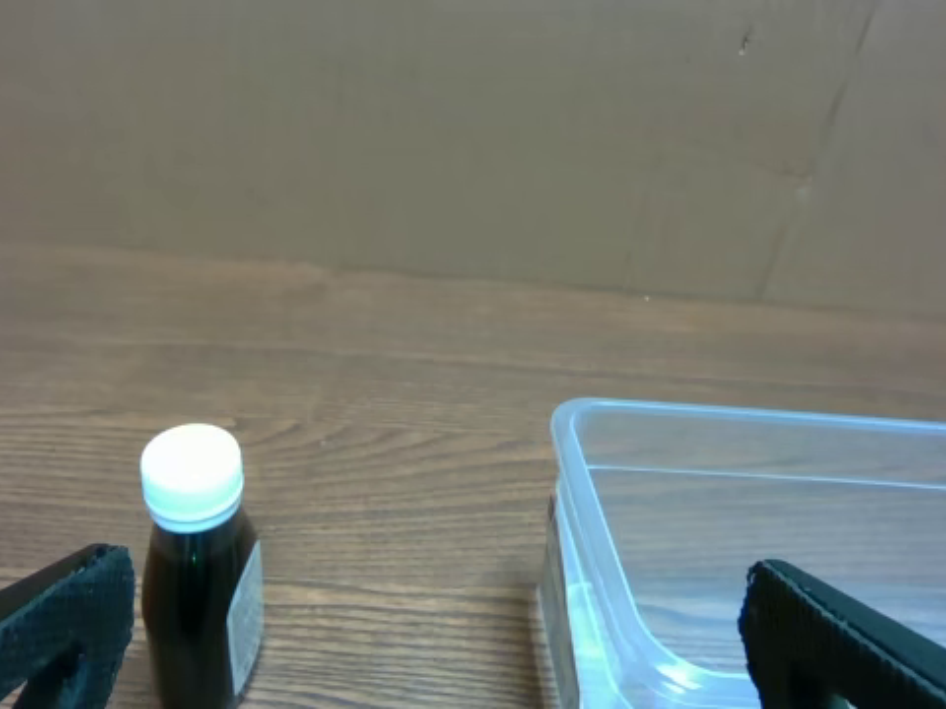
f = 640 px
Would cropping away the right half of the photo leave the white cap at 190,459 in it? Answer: yes
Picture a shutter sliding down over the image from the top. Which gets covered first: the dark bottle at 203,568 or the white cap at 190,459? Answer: the white cap
